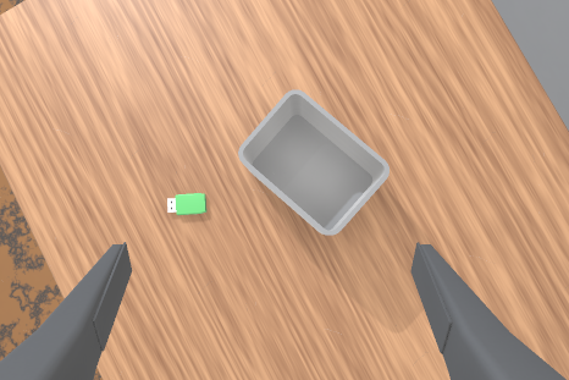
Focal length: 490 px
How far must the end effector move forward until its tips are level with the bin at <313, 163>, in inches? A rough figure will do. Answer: Looks like 12 inches.
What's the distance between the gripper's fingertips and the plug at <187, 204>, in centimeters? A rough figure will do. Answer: About 35 centimeters straight-line.
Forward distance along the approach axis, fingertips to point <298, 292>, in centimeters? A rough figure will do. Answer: It's 24 centimeters.
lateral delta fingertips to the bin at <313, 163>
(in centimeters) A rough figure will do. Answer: Something like 4 centimeters right.
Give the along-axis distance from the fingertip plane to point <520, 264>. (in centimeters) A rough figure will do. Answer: That'd be 25 centimeters.
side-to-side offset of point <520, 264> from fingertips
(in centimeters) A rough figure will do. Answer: From here, 24 centimeters right.
